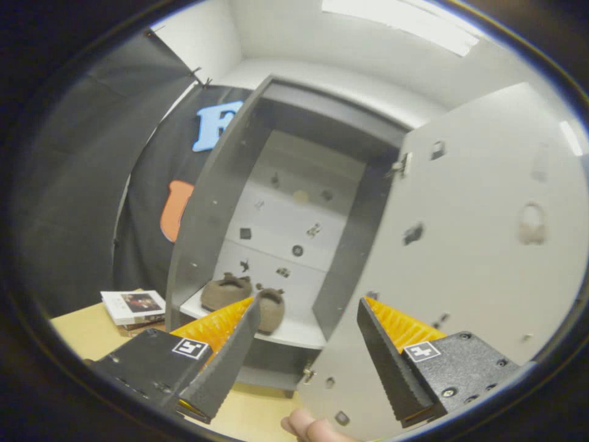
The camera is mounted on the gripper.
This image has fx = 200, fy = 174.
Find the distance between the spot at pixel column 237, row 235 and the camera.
0.614 m
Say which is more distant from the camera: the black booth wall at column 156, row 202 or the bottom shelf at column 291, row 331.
the black booth wall
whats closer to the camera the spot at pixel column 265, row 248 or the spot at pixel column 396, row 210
the spot at pixel column 396, row 210
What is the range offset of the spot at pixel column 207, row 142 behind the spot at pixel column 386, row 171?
0.368 m
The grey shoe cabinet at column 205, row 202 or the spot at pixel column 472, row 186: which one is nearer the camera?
the spot at pixel column 472, row 186
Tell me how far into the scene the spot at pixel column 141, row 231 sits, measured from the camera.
0.787 m
